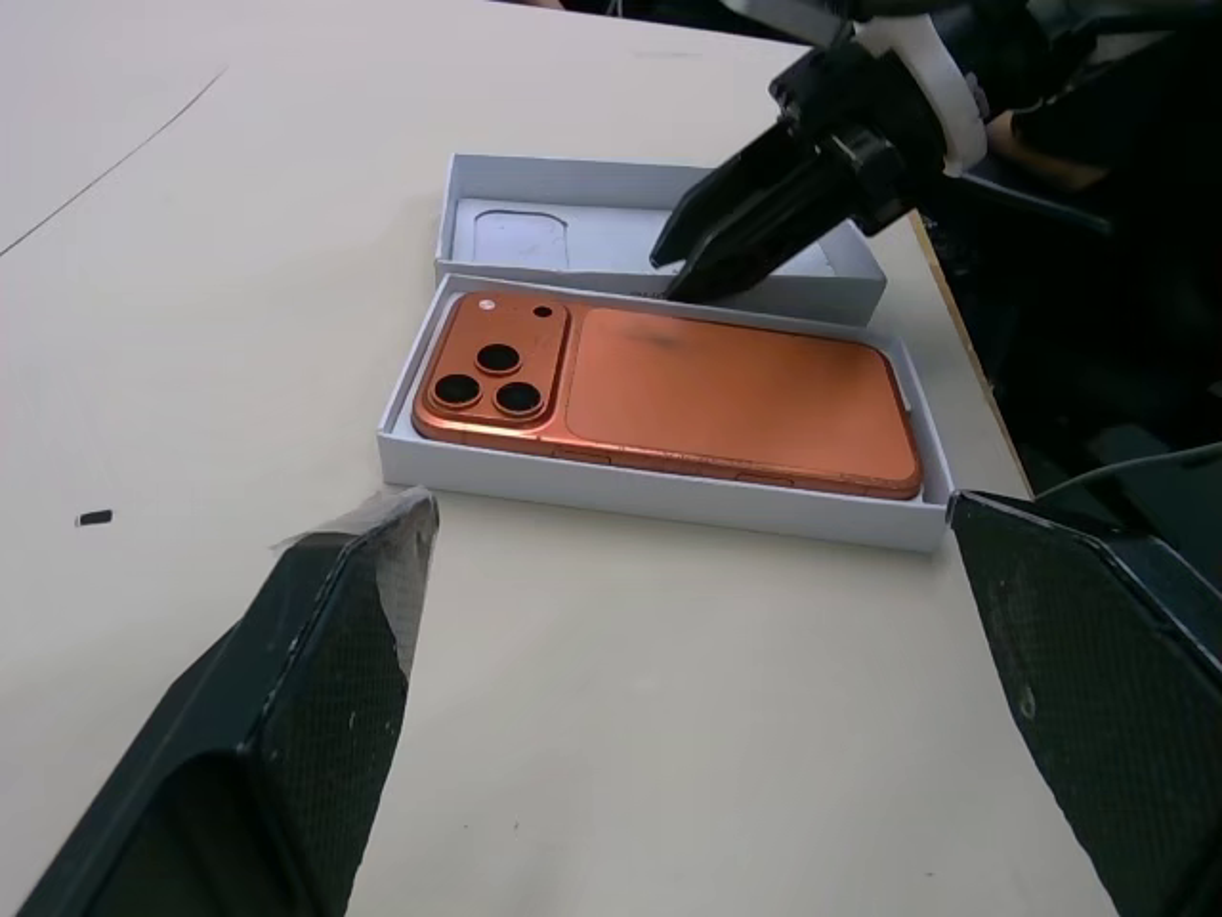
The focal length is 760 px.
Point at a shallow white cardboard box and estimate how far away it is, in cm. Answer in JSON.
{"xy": [413, 459], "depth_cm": 22.1}
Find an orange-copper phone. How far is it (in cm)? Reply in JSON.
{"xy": [531, 373], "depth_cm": 24.3}
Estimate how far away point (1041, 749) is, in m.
0.081
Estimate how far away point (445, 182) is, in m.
0.327
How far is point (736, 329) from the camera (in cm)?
27.5
